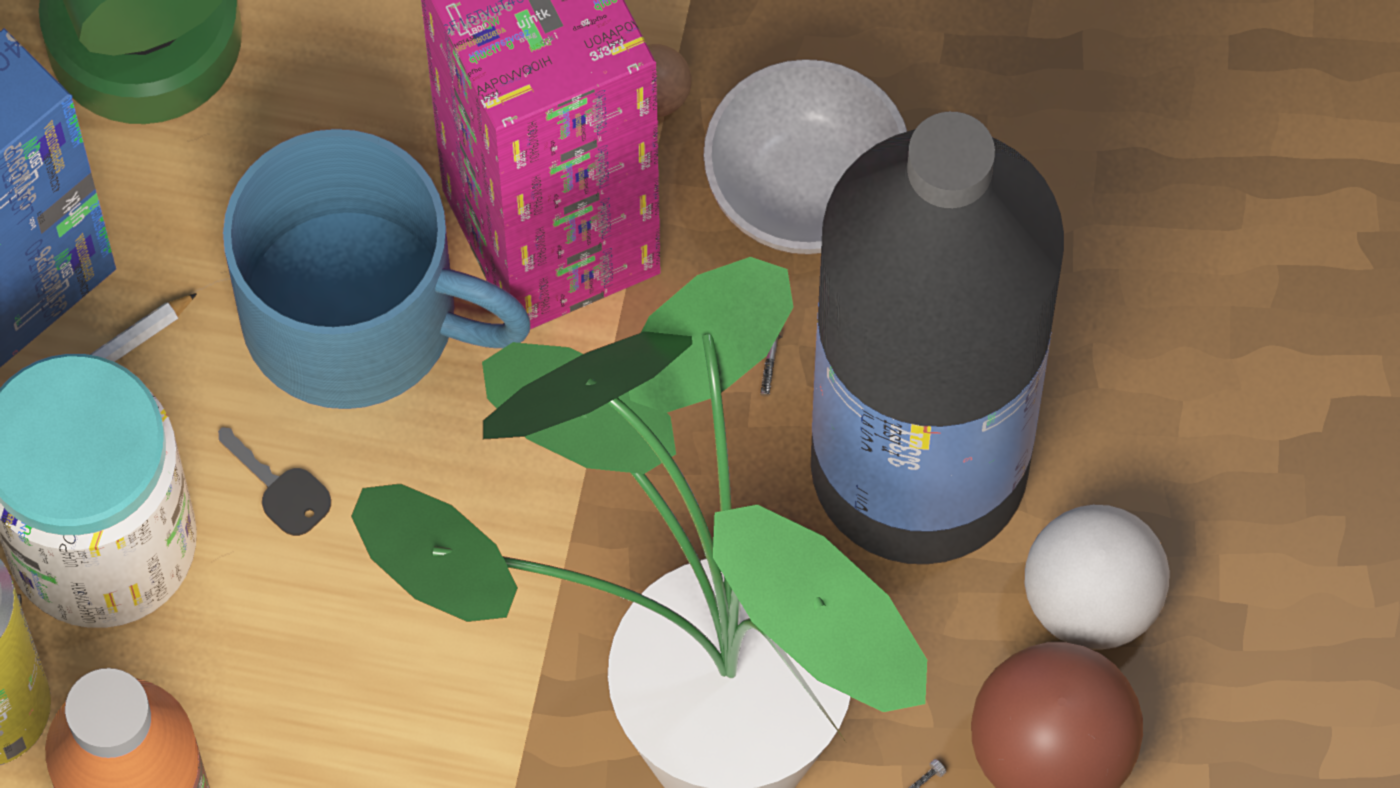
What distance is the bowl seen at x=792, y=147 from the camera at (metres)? From the viewpoint of this photo, the bowl seen at x=792, y=147 is 2.27 meters away.
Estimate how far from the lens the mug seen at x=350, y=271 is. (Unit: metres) Measured from the camera, the mug seen at x=350, y=271 is 2.25 meters away.
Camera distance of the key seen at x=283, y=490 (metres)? The camera sees the key seen at x=283, y=490 at a depth of 2.22 meters.
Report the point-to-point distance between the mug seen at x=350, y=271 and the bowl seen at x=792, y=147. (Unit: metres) distance from the mug seen at x=350, y=271 to the bowl seen at x=792, y=147 is roughly 0.19 meters
